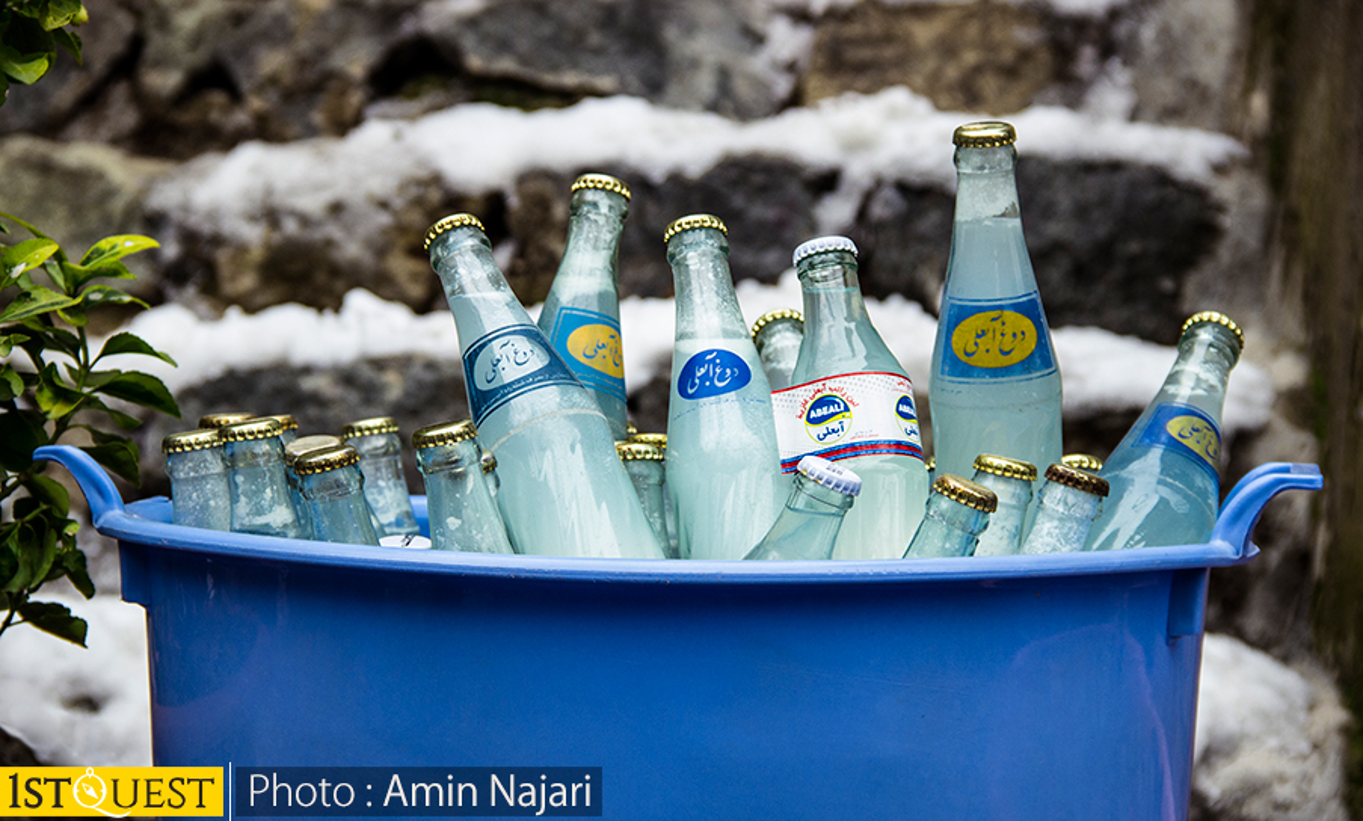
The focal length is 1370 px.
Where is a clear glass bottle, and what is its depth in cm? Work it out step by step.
Location: (992, 322)
Opposite edges: (983, 122), (1001, 455)
Apparent size = sqrt((1001 - 983)^2 + (455 - 122)^2) = 333 px
True size: about 15.9 cm
Distance from the camera = focal length * true size / apparent size = 1370 * 15.9 / 333 = 65.4 cm
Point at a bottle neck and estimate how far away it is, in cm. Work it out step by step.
Location: (704, 285)
Opposite edges: (693, 228), (714, 337)
Apparent size = sqrt((714 - 693)^2 + (337 - 228)^2) = 111 px
True size: about 5.3 cm
Distance from the camera = focal length * true size / apparent size = 1370 * 5.3 / 111 = 65.4 cm
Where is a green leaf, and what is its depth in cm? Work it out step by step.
Location: (142, 391)
Opposite edges: (109, 381), (178, 406)
Apparent size = sqrt((178 - 109)^2 + (406 - 381)^2) = 73 px
True size: about 3.8 cm
Distance from the camera = focal length * true size / apparent size = 1370 * 3.8 / 73 = 71.3 cm
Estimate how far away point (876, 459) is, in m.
0.612
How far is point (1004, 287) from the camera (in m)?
0.658
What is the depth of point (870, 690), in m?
0.523
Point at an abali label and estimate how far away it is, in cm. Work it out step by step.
Location: (847, 418)
Opposite edges: (776, 424), (916, 412)
Apparent size = sqrt((916 - 776)^2 + (424 - 412)^2) = 141 px
True size: about 6.4 cm
Distance from the camera = focal length * true size / apparent size = 1370 * 6.4 / 141 = 62.2 cm
